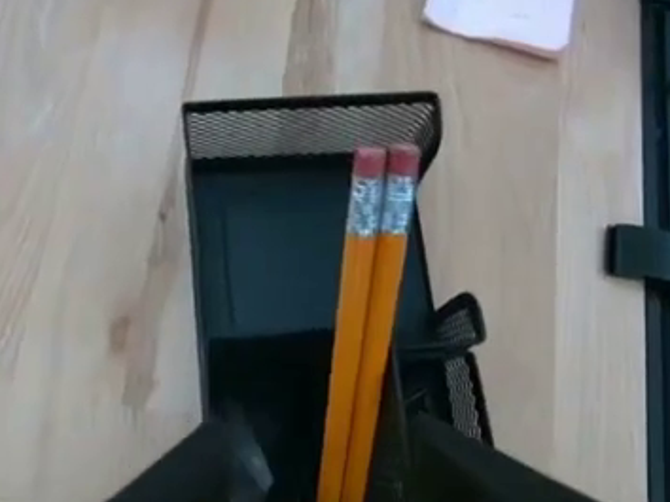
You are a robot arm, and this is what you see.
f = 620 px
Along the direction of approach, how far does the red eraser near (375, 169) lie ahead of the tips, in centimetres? The along-axis distance from the fingertips to the red eraser near (375, 169) works out to 3.6 centimetres.
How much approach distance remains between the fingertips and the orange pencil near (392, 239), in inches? Along the gripper's pointing direction, the orange pencil near (392, 239) lies ahead of the fingertips by 1.3 inches.
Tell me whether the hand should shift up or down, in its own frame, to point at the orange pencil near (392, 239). For pointing at the orange pencil near (392, 239), the required vertical shift in the tool frame is up.
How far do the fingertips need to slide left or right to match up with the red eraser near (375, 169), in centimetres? Laterally, the red eraser near (375, 169) lies away from the gripper tips by 1.5 centimetres right.
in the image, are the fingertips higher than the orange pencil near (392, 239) No.
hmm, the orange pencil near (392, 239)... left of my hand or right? In the photo, the orange pencil near (392, 239) is found to the right of the gripper.
